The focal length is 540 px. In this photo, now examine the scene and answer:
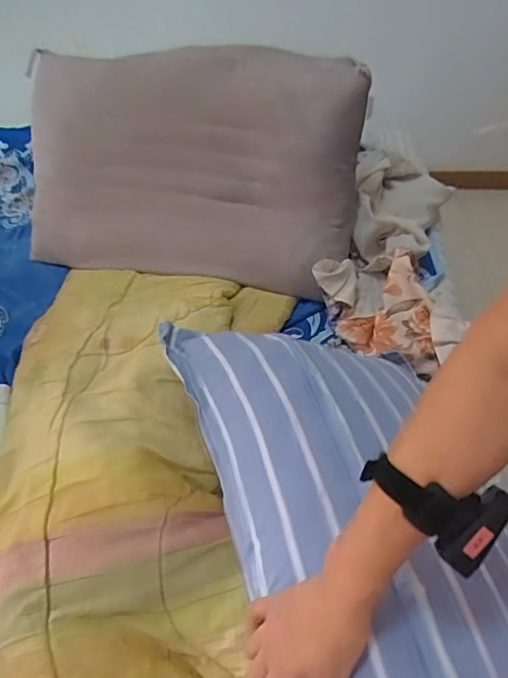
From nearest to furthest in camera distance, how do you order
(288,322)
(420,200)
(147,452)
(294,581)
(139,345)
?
(294,581), (147,452), (139,345), (288,322), (420,200)

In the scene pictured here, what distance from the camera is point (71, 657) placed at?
1.943 feet

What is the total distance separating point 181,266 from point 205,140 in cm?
23.8

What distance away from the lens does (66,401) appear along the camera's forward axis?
852 millimetres

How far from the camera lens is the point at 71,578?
0.630 meters

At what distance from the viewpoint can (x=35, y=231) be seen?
3.848ft

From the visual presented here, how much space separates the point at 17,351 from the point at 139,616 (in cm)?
58.3

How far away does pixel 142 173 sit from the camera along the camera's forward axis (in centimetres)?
101.2

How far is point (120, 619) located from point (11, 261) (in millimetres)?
842

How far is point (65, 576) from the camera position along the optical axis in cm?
63.2

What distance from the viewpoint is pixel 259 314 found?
1.029m

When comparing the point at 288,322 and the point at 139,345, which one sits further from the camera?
the point at 288,322

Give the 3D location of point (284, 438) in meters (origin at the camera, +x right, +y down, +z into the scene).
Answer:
(0.033, 0.108, 0.590)

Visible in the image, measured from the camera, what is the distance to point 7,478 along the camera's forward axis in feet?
2.513

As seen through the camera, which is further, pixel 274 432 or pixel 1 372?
pixel 1 372

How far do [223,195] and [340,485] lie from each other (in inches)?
26.38

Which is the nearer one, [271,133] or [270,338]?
[270,338]

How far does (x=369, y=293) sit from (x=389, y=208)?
0.736 feet

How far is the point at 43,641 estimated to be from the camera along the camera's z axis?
59.0cm

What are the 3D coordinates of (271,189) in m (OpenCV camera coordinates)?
(0.034, -0.280, 1.021)

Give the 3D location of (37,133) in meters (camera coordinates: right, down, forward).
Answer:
(-0.435, -0.414, 1.093)

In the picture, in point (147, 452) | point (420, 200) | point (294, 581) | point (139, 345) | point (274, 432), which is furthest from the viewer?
point (420, 200)

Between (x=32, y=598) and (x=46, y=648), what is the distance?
0.058 m
